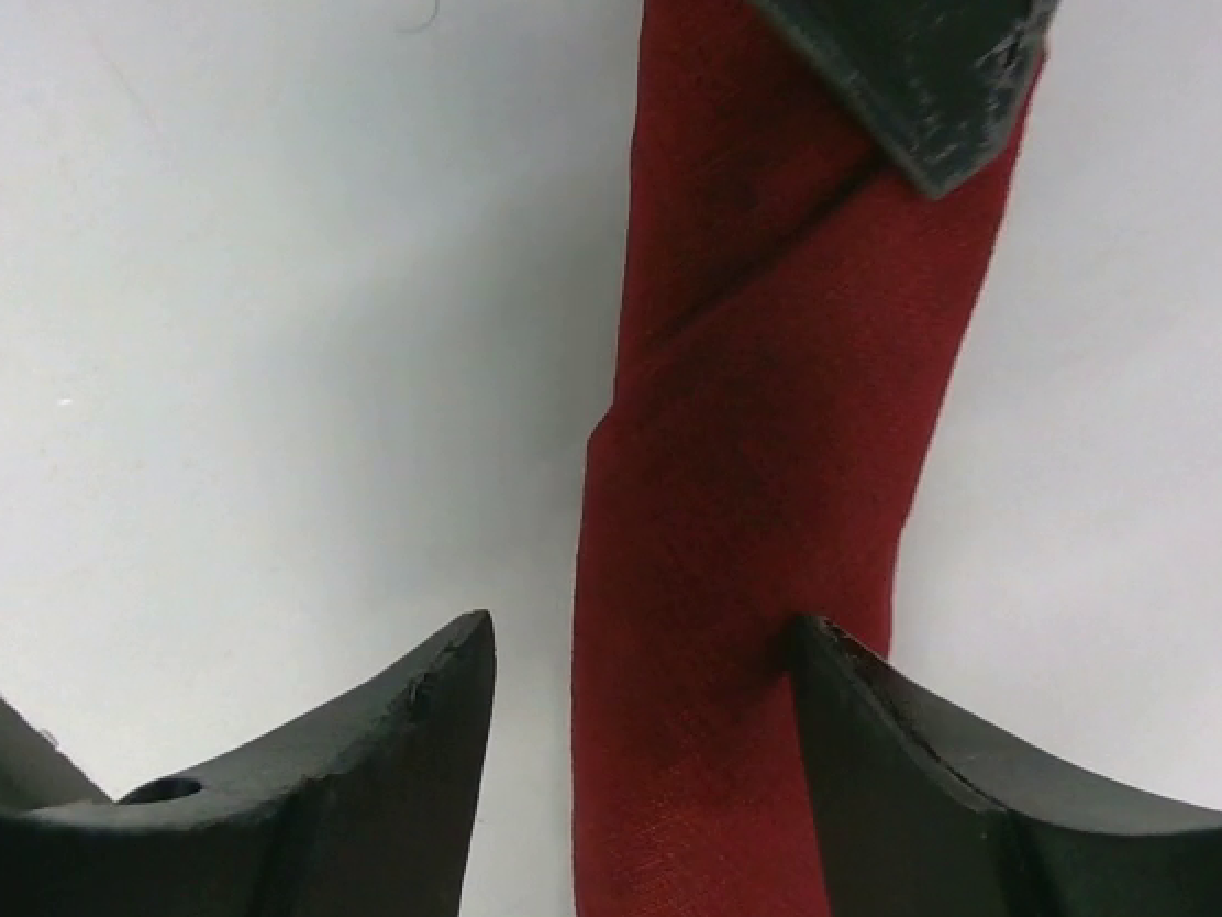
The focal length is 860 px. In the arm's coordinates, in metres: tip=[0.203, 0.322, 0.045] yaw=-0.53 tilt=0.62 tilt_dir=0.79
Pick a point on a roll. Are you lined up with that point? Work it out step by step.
Roll: pixel (759, 462)
Spot straight below the gripper: (640, 630)
Error right in the picture ≈ 0.018 m
Error up in the picture ≈ 0.030 m
Picture right, in the arm's axes = (cos(yaw), sin(yaw)) = (cos(-0.53), sin(-0.53)) = (0.863, -0.506)
Picture up, in the arm's axes = (-sin(yaw), cos(yaw)) = (0.506, 0.863)
Move = error right × picture right + error up × picture up = 0.018 × (0.863, -0.506) + 0.030 × (0.506, 0.863) = (0.031, 0.017) m
Target = tip + move = (0.203, 0.322) + (0.031, 0.017) = (0.234, 0.339) m
Distance to move = √(0.031² + 0.017²) = 0.035 m
Lined up (within 0.02 m)? 0.035 ≥ 0.02, so no
